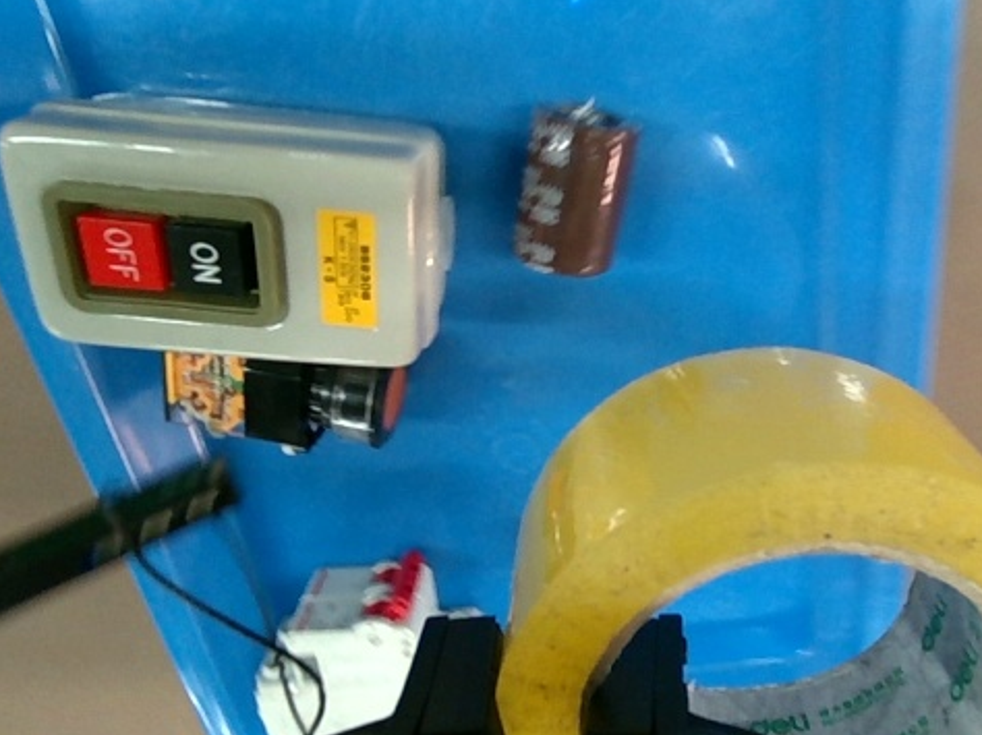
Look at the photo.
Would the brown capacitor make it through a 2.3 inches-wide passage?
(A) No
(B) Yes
B
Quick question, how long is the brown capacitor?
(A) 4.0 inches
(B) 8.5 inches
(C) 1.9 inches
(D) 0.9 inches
C
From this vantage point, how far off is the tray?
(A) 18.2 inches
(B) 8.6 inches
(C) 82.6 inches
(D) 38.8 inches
B
